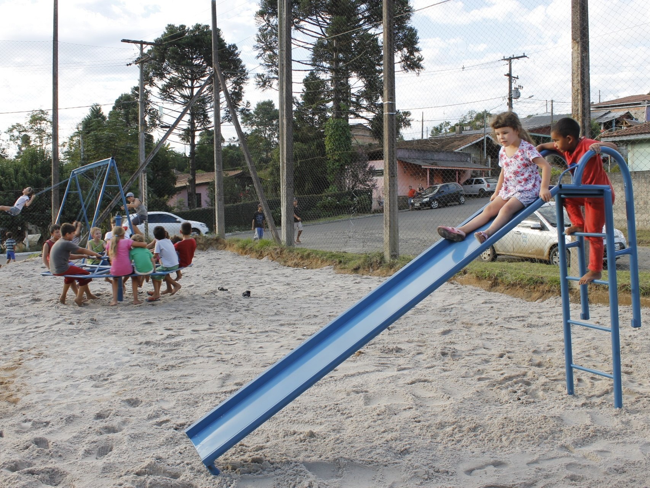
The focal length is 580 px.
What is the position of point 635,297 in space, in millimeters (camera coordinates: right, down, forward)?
(2206, 383, 4150)

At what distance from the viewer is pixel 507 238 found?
11.7 meters

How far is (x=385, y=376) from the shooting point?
4.72 metres

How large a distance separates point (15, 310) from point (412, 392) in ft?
19.8

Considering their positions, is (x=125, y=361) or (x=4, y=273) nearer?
(x=125, y=361)

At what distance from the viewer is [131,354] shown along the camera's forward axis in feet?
18.1

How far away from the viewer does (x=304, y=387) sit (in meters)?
3.27

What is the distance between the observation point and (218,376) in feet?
15.7

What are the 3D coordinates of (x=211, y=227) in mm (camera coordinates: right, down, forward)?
(-6300, -939, 31681)

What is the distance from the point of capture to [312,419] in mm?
3892

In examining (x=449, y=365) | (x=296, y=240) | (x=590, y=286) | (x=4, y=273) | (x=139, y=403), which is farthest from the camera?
(x=296, y=240)

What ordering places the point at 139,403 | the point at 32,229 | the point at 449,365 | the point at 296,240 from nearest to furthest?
the point at 139,403
the point at 449,365
the point at 296,240
the point at 32,229

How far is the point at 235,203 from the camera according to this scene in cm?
2795

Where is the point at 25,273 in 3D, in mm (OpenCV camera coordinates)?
(-6431, 633, 12195)

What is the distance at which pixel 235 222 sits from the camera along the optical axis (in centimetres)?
2594

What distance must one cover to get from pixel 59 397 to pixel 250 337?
88.0 inches

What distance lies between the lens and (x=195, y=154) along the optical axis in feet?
140

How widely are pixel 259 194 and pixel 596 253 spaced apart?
981 centimetres

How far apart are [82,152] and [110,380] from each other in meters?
33.5

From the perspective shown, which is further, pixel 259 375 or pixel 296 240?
pixel 296 240

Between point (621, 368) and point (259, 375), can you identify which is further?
point (621, 368)

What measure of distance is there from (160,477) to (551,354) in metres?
3.69

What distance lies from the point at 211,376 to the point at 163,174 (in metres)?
39.8
